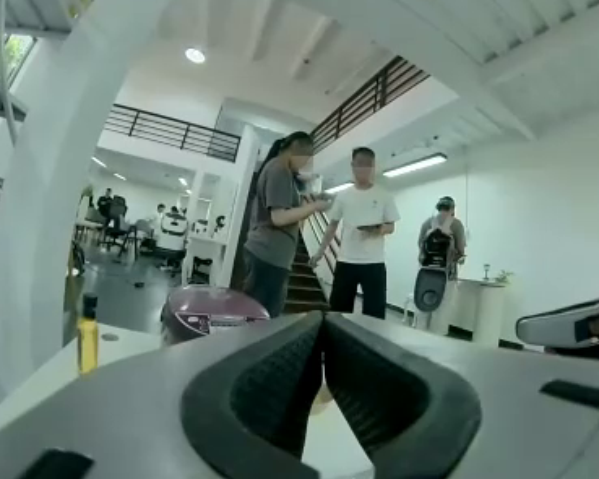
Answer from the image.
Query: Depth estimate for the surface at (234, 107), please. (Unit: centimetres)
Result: 679
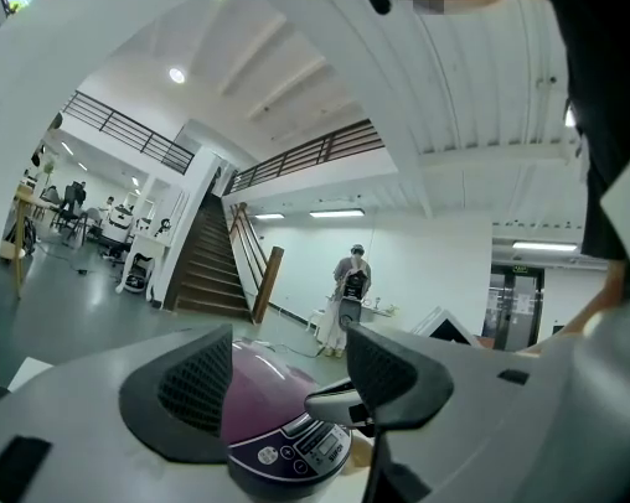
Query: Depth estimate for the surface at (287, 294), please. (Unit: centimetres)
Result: 426
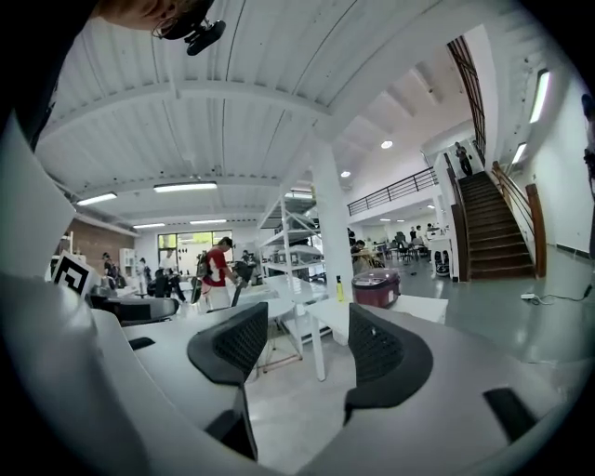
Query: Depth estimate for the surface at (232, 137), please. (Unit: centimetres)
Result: 161
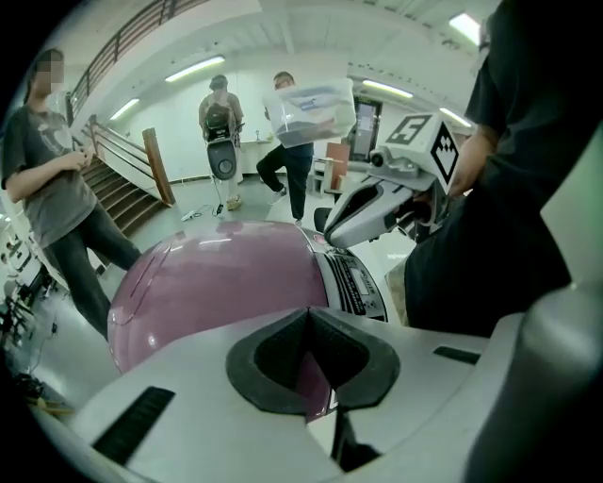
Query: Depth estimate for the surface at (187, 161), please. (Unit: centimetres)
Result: 243
